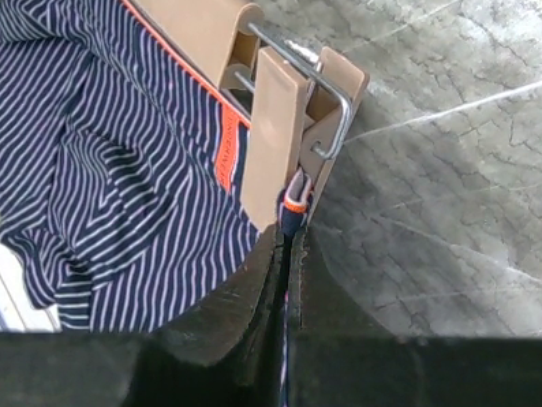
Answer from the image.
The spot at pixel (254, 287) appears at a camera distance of 9.9 cm.
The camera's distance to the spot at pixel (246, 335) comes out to 7.8 cm.
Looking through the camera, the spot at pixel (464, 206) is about 21.8 cm away.
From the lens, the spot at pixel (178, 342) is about 7.2 cm away.
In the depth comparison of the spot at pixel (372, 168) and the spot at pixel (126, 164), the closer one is the spot at pixel (372, 168).
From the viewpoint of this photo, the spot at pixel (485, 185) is 21.3 cm away.
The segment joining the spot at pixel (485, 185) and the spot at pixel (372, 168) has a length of 5.0 cm.
